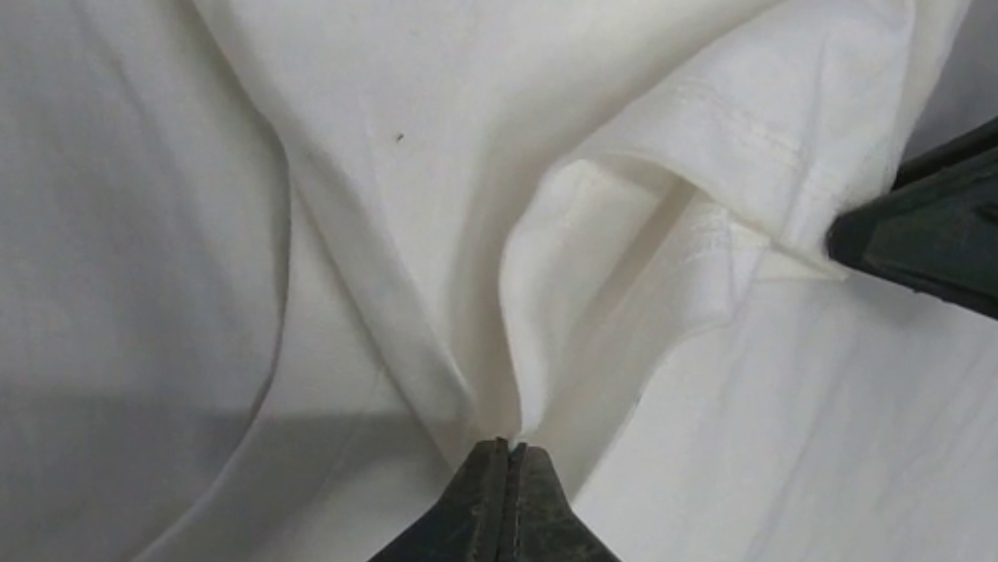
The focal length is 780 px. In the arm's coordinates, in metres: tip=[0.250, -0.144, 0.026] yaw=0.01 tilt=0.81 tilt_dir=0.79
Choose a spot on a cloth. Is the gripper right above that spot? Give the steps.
Cloth: pixel (309, 188)
Where the gripper would land: (480, 438)
Gap right in the image ≈ -0.030 m
Gap up in the image ≈ 0.052 m
Image right, in the arm's axes = (cos(yaw), sin(yaw)) = (cos(0.01), sin(0.01)) = (1.000, 0.010)
Image up, in the arm's axes = (-sin(yaw), cos(yaw)) = (-0.010, 1.000)
Move = gap right × image right + gap up × image up = -0.030 × (1.000, 0.010) + 0.052 × (-0.010, 1.000) = (-0.031, 0.052) m
New position = tip + move = (0.250, -0.144) + (-0.031, 0.052) = (0.219, -0.092) m
Distance to move = √((-0.031)² + 0.052²) = 0.061 m
Lined up (within 0.02 m)? 0.061 ≥ 0.02, so no
